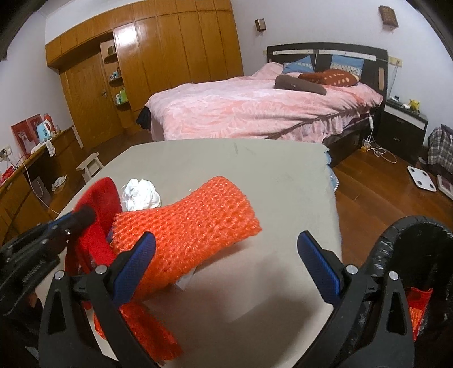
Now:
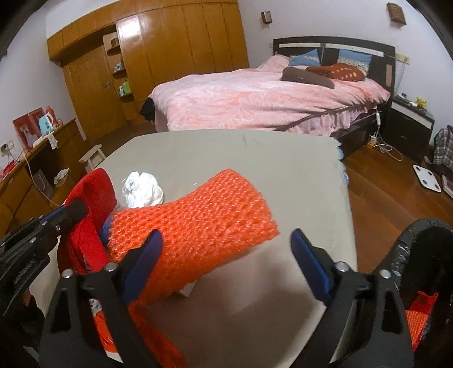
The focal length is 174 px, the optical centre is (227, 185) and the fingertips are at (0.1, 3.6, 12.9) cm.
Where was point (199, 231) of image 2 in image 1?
[192, 228]
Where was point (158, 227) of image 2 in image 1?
[157, 226]
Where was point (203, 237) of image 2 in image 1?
[195, 234]
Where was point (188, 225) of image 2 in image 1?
[183, 224]
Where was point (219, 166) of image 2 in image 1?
[212, 173]
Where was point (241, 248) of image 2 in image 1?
[228, 242]
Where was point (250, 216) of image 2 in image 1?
[236, 214]
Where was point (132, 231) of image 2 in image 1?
[133, 231]
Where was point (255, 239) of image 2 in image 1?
[241, 234]
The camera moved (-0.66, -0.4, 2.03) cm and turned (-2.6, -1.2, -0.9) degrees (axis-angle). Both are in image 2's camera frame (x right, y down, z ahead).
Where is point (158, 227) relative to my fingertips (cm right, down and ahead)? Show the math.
In image 1: (157, 226)
Lens distortion: too large to triangulate
Depth by eye: about 13.5 cm
Right of the camera: about -5.7 cm
Down from the camera: about 3.5 cm
From the fingertips = (right, down, depth) - fingertips = (-5.7, 3.5, 13.5) - (0.1, 3.6, 12.9) = (-5.8, -0.1, 0.6) cm
Between the fingers? no
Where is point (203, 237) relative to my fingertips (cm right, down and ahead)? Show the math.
In image 1: (195, 234)
Lens distortion: small
Without the rotation = (195, 234) rotated by (2.6, 1.2, 0.9) degrees = (198, 225)
Parallax in y = 225 - 237 = -12 px
Pixels from centre = 225 - 185 = 40 px
Depth = (focal length * move down - pixels from centre * move ahead) / parallax = (174 * (-0.4) - 40 * 2.03) / (-12) = (-69.6 - 81.2) / (-12) = -150.8 / (-12) = 12.6 cm
Right of the camera = (x - centre x) * depth / focal length = (203 - 227) * 12.6 / 174 = -1.7 cm
Down from the camera = (y - centre y) * depth / focal length = (237 - 185) * 12.6 / 174 = 3.8 cm
From the fingertips = (right, down, depth) - fingertips = (-1.7, 3.8, 12.6) - (0.1, 3.6, 12.9) = (-1.8, 0.2, -0.3) cm
Between the fingers? yes
